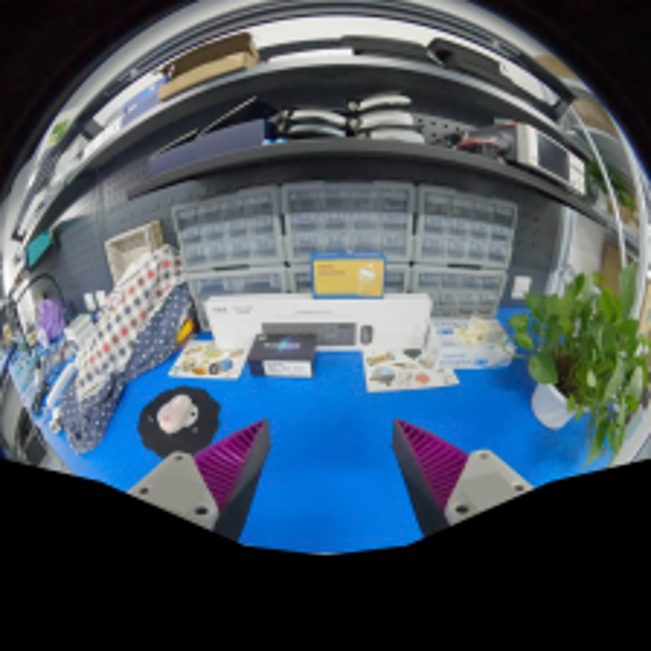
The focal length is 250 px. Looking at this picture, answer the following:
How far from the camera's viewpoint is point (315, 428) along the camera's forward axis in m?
0.440

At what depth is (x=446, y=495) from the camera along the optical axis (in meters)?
0.069

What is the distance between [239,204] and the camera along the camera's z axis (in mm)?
507

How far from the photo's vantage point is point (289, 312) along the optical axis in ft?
1.886

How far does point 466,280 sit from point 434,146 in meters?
0.374

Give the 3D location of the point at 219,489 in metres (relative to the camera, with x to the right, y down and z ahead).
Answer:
(-0.042, 0.065, 0.077)

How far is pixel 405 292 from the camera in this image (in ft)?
1.960

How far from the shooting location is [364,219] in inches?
20.34

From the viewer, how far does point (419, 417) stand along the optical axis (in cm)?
44.2

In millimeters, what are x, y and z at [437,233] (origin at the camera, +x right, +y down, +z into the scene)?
(254, -207, 516)

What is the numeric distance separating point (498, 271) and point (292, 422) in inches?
24.52

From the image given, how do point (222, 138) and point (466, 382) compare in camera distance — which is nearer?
point (222, 138)

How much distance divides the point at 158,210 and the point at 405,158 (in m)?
0.772

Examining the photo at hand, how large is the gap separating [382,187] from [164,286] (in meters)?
0.643

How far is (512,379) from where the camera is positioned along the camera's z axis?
1.598ft

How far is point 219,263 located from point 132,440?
48.4cm

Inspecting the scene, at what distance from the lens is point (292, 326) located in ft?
1.950

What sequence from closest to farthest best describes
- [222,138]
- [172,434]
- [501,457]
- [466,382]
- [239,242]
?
[501,457] < [222,138] < [172,434] < [466,382] < [239,242]

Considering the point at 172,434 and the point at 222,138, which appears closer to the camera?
the point at 222,138

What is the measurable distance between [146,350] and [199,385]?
7.75 inches

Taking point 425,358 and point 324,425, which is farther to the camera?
point 425,358

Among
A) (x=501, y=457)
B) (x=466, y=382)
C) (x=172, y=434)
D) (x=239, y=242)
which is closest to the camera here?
(x=501, y=457)

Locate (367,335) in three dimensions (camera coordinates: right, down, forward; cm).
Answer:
(9.8, 2.6, 59.7)
